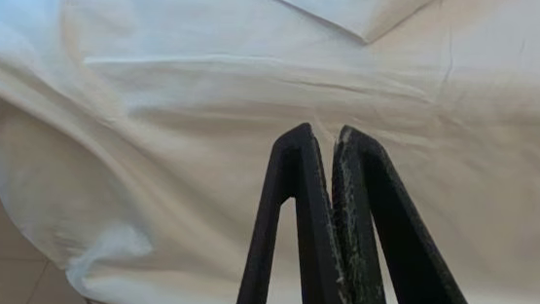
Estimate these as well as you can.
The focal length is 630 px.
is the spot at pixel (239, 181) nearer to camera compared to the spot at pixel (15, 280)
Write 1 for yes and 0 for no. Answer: 1
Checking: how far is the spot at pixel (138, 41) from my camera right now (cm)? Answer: 49.9 centimeters.
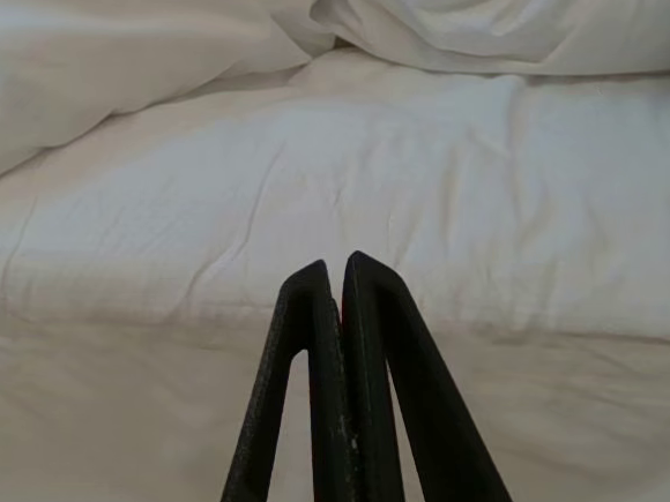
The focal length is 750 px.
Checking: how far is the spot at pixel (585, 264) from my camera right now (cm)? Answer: 40.9 centimeters.
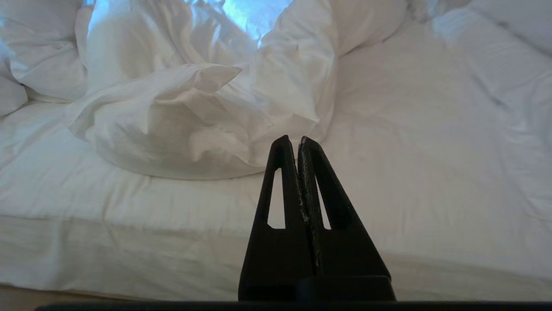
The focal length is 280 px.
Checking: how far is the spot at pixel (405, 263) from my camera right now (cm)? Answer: 38.9 centimeters.
